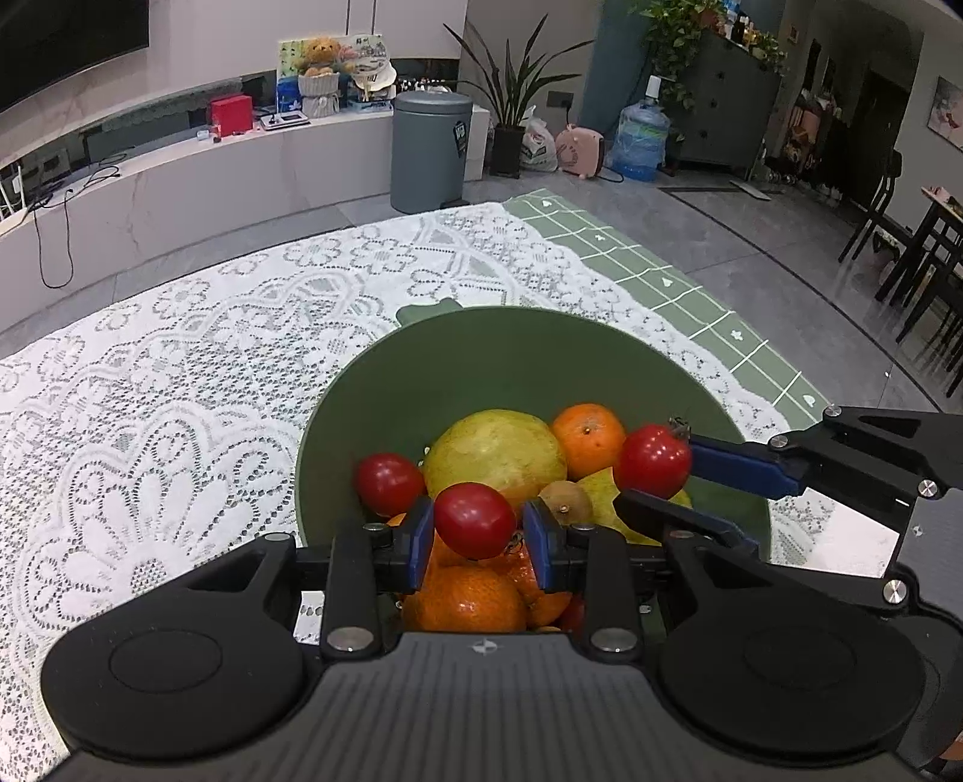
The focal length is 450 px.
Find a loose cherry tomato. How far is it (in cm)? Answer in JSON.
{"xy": [388, 485], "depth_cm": 19.6}
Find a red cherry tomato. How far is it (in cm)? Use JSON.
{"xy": [473, 521], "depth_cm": 14.5}
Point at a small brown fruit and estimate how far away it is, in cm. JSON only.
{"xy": [565, 503], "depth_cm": 17.4}
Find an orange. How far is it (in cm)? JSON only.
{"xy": [589, 439], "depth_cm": 22.3}
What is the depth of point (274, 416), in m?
0.264
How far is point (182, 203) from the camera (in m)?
1.039
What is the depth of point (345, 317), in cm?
33.6
